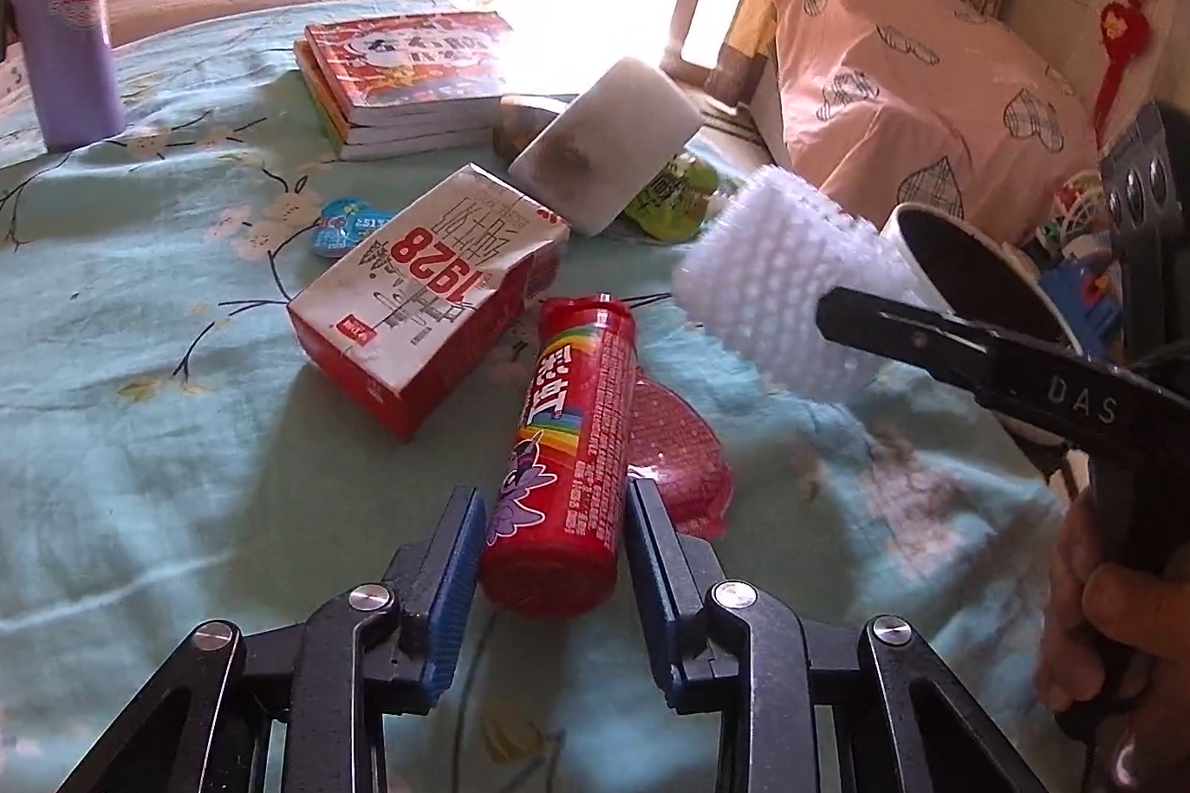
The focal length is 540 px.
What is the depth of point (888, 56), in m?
1.035
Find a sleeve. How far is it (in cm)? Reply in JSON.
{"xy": [774, 278], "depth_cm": 15.7}
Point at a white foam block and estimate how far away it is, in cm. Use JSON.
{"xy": [605, 139], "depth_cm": 21.2}
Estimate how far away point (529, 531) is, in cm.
10.0
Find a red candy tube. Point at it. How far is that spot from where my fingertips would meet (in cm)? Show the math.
Where the fingertips would meet: pixel (547, 501), depth ~ 13.1 cm
Red candy tube: pixel (575, 418), depth ~ 12.5 cm
Ahead = object depth - fingertip depth = 12.5 - 13.1 = -0.6 cm
Right of the fingertips ~ 0.6 cm
Down from the fingertips ~ -2.2 cm
Total distance = sqrt(ahead**2 + right**2 + down**2) = sqrt((-0.6)**2 + 0.6**2 + (-2.2)**2) = 2.4 cm
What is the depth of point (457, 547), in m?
0.095
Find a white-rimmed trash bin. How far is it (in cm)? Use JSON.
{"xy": [913, 217], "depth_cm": 31.3}
